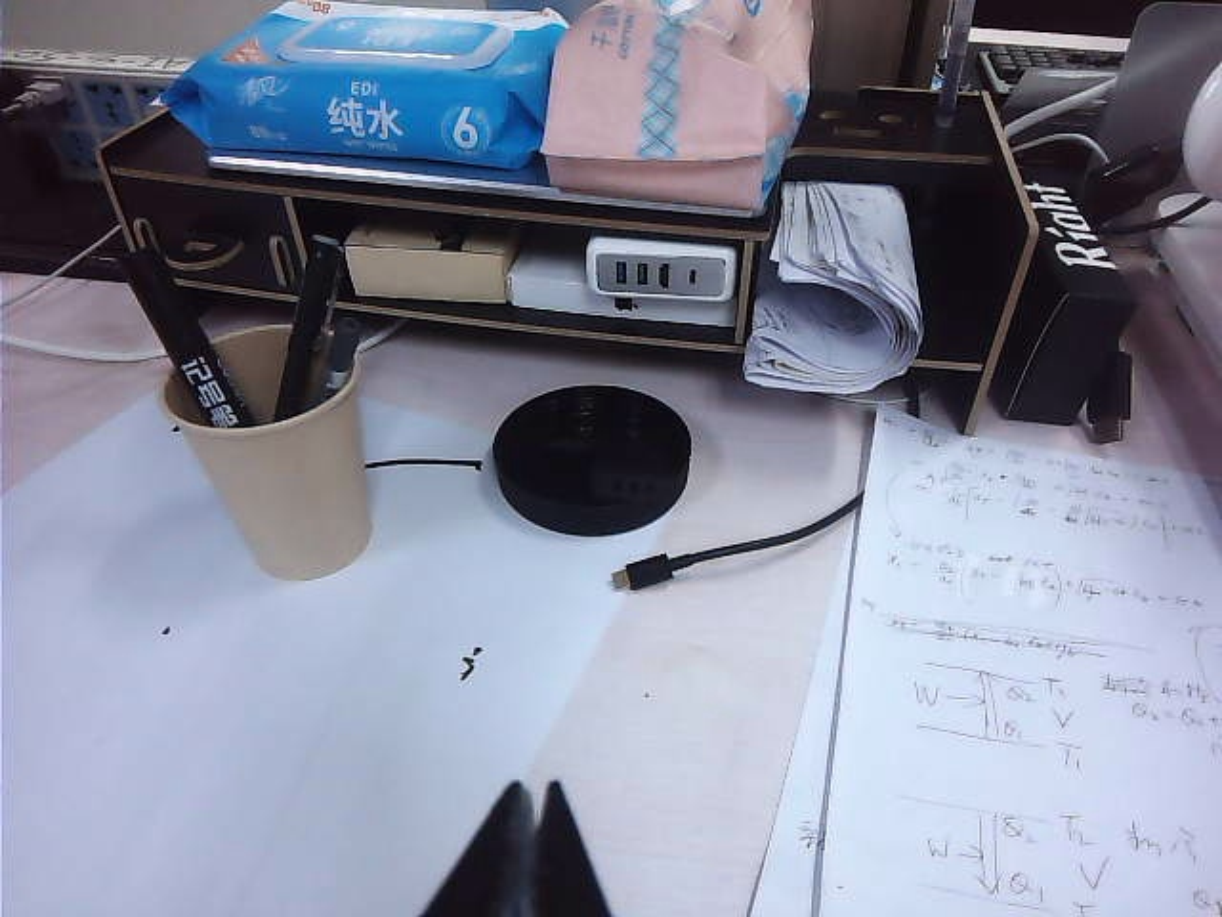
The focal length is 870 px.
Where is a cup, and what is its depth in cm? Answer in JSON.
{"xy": [287, 478], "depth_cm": 34.7}
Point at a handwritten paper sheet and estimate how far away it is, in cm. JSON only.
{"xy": [1028, 753], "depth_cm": 32.4}
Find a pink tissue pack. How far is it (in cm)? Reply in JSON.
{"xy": [676, 104], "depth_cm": 40.0}
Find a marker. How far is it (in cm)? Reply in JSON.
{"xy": [188, 348], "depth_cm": 34.4}
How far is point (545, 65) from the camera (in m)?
0.439
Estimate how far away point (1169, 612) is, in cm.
37.7
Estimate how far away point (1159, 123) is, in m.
0.582
